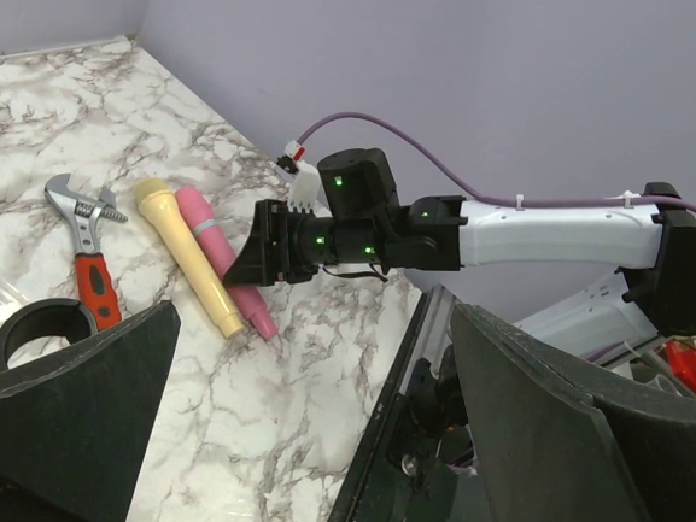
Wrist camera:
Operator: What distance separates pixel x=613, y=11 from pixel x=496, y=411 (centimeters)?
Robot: roughly 70.0 centimetres
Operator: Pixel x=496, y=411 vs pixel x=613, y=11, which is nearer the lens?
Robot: pixel x=496, y=411
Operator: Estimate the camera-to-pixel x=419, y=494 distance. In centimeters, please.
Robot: roughly 60.2 centimetres
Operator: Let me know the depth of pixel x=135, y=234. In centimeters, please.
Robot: roughly 59.1 centimetres
